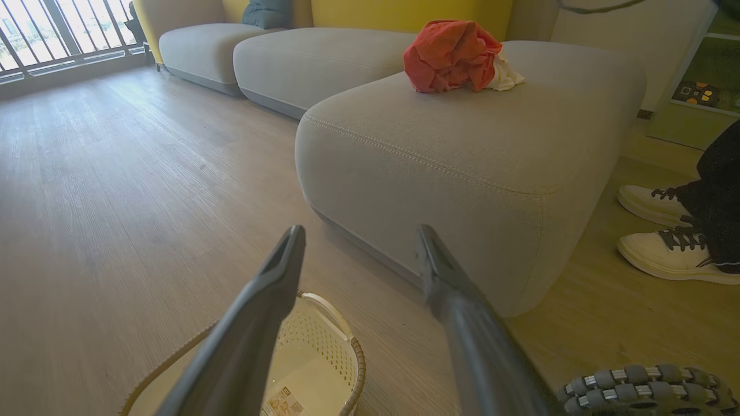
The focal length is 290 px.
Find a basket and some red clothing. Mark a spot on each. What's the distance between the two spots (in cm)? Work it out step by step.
Basket: at (314, 385), depth ≈ 48.2 cm
Red clothing: at (453, 49), depth ≈ 48.6 cm
Offset across the image ≈ 62.3 cm
Depth offset = 48.6 - 48.2 = 0.4 cm
Distance = sqrt(offset across the image^2 + depth offset^2) = sqrt(62.3^2 + 0.4^2) = 62.3 cm
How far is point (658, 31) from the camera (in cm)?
112.8
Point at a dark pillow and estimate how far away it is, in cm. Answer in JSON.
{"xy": [270, 16], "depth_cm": 170.1}
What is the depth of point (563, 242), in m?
0.387
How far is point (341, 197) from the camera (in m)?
0.586
